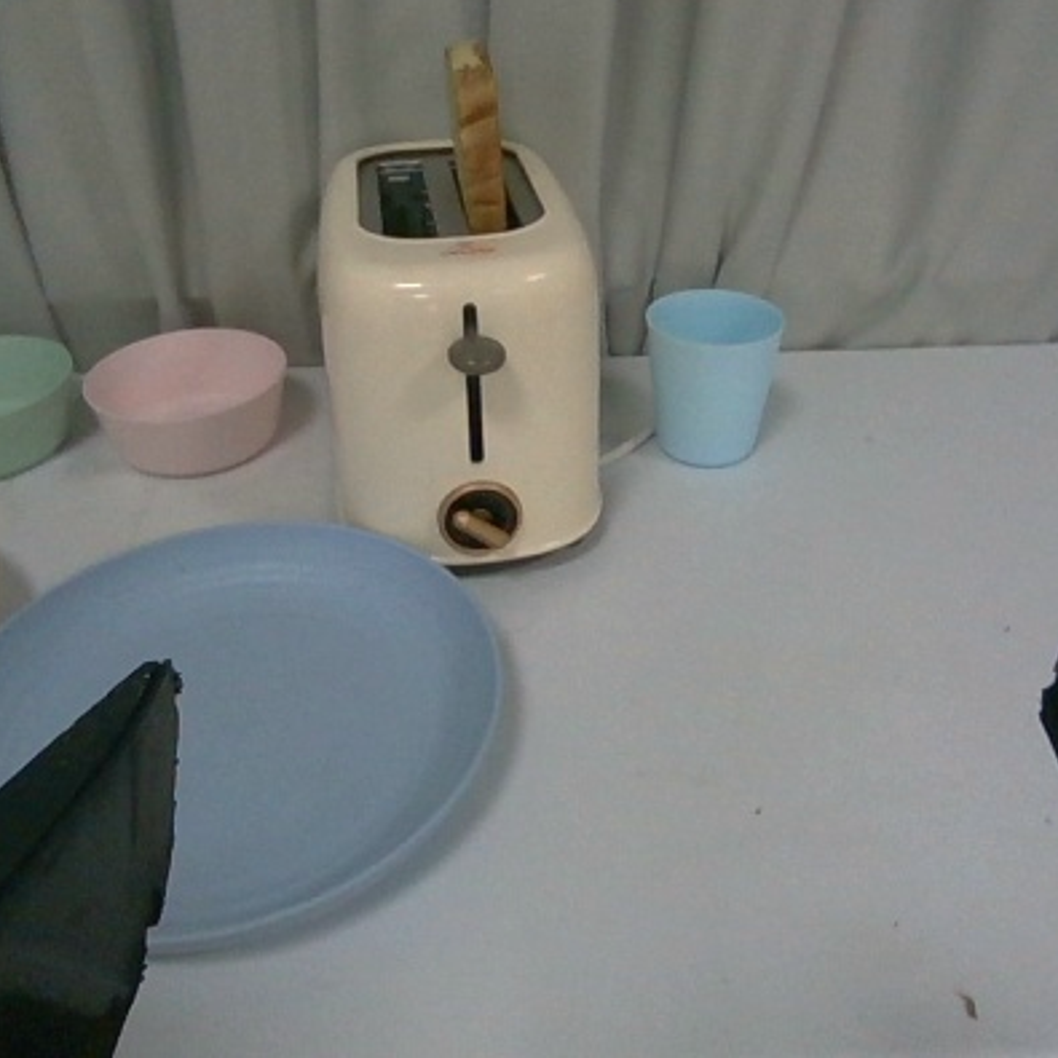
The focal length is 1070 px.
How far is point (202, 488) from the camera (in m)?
0.61
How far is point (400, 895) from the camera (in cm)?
37.9
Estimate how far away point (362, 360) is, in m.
0.48
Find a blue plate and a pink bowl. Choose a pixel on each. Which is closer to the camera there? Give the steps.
Blue plate: pixel (336, 657), depth ~ 47.9 cm
Pink bowl: pixel (218, 376), depth ~ 68.4 cm
Compare the depths: 47.9 < 68.4
Closer: blue plate
